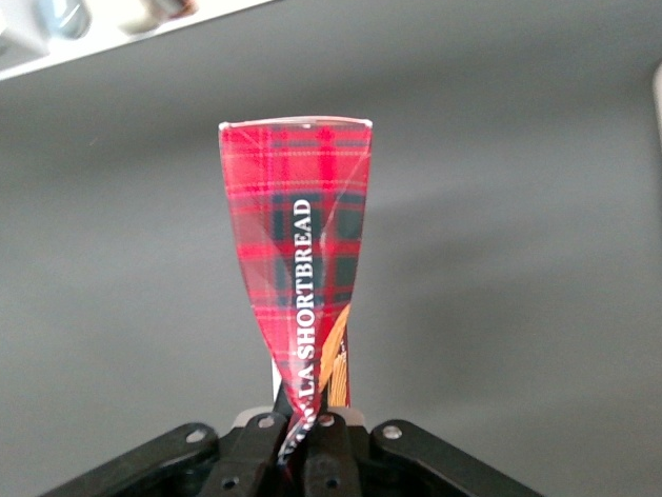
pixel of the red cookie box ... (298, 261)
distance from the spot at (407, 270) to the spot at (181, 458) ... 38.6 cm
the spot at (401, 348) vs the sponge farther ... No sponge visible
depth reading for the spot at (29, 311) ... 49.1 cm
